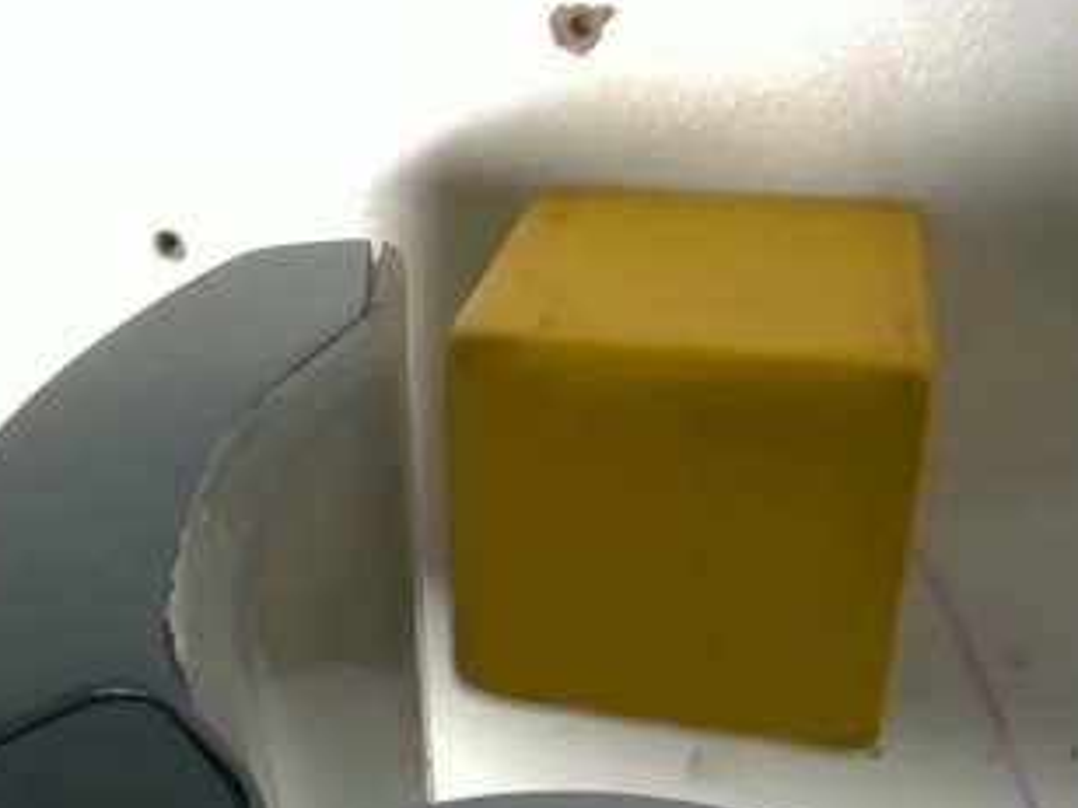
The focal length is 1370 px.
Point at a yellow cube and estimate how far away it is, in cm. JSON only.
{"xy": [684, 372], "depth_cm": 11.1}
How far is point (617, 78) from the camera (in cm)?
14.1
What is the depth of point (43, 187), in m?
0.168
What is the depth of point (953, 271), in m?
0.139
